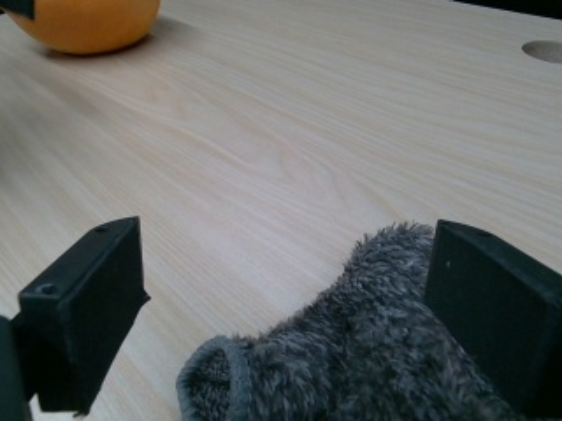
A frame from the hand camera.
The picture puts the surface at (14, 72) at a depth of 34 cm.
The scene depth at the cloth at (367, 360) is 11 cm.
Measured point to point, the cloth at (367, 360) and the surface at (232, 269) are 8 cm apart.
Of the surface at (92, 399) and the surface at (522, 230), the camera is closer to the surface at (92, 399).
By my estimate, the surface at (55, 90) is 31 cm from the camera.
